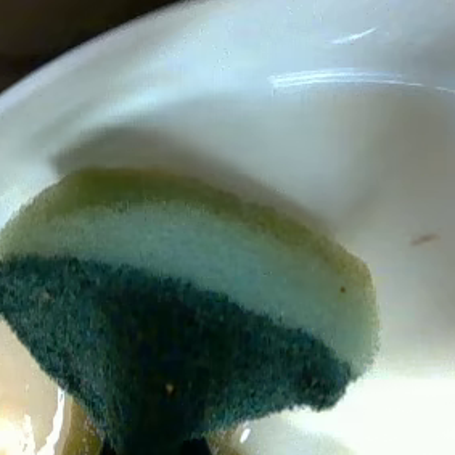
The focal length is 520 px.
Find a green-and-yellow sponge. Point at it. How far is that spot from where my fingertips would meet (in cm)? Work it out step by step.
Where the fingertips would meet: pixel (154, 443), depth: about 9.5 cm
Green-and-yellow sponge: pixel (182, 314), depth: about 7.7 cm
Forward = object depth - fingertip depth = 7.7 - 9.5 = -1.8 cm
Right of the fingertips: about 0.4 cm
Down from the fingertips: about -2.5 cm
Total distance = sqrt(forward^2 + right^2 + down^2) = sqrt((-1.8)^2 + 0.4^2 + (-2.5)^2) = 3.1 cm
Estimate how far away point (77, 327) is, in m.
0.08
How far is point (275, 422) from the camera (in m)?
0.10
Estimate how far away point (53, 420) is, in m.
0.10
